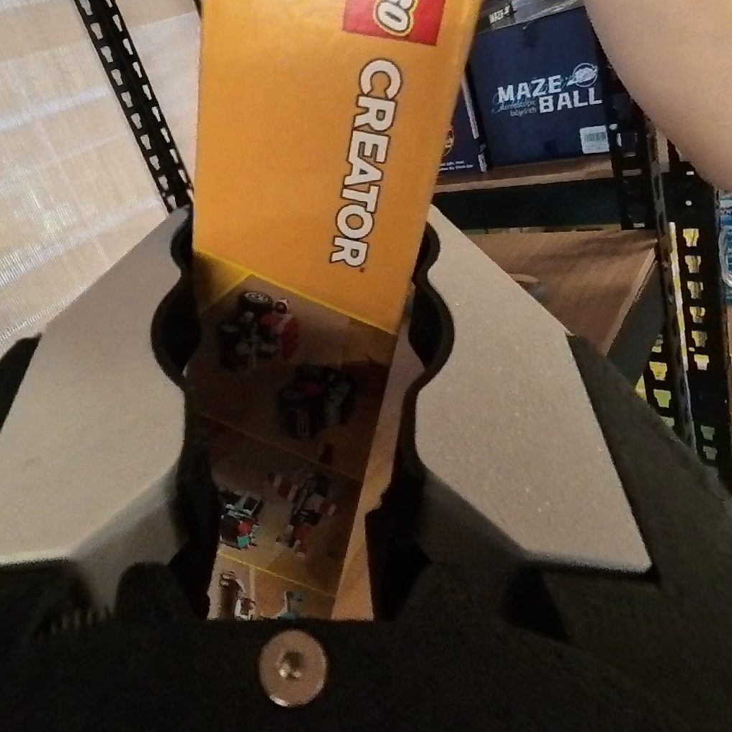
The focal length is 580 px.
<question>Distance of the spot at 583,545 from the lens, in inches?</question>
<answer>2.8</answer>
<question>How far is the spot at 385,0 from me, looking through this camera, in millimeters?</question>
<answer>79</answer>
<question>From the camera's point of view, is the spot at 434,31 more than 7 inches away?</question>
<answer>no</answer>
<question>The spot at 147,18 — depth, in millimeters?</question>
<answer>694</answer>
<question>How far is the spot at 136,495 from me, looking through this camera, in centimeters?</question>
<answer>7.0</answer>
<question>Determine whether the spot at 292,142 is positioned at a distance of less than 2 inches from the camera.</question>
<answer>no</answer>
